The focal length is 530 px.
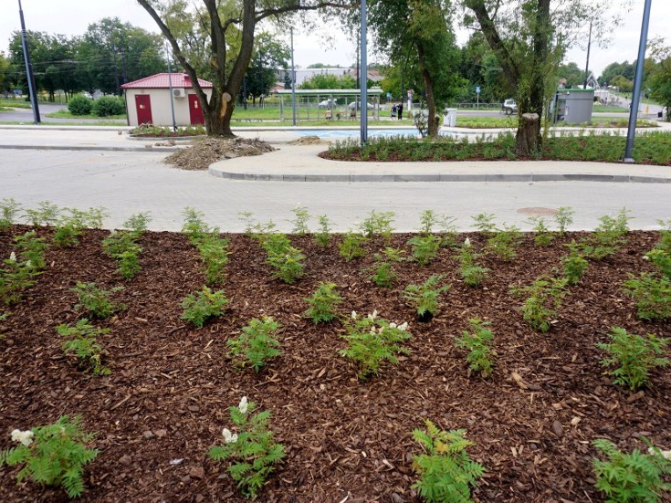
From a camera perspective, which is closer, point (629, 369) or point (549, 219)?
point (629, 369)

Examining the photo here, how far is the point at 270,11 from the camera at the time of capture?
23.4 metres

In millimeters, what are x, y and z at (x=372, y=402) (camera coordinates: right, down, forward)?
(234, 963, 3366)

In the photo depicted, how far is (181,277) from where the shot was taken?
17.9 feet

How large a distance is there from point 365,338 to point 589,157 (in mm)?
15020

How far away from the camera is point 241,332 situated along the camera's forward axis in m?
4.24

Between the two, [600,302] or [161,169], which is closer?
[600,302]

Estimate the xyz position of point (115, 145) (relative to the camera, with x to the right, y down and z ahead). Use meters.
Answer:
(-9.96, -4.80, 24.13)

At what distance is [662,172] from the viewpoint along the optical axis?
13.5 metres

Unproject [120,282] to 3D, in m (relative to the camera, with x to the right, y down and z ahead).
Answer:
(-2.16, 0.31, 5.35)

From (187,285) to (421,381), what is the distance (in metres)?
2.68

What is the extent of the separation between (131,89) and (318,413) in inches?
1528

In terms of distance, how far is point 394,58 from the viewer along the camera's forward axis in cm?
2204

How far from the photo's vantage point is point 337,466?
2866mm

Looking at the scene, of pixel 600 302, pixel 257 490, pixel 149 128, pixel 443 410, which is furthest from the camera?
pixel 149 128

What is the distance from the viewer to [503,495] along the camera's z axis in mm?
2618

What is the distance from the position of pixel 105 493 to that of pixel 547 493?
2241 mm

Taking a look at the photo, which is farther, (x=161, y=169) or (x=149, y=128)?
(x=149, y=128)

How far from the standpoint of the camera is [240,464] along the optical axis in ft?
8.80

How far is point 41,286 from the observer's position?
17.1 feet

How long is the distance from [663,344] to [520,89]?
45.0ft

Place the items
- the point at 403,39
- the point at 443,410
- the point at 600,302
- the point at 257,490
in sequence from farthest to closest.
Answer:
1. the point at 403,39
2. the point at 600,302
3. the point at 443,410
4. the point at 257,490

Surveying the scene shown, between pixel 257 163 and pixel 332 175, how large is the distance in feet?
12.3
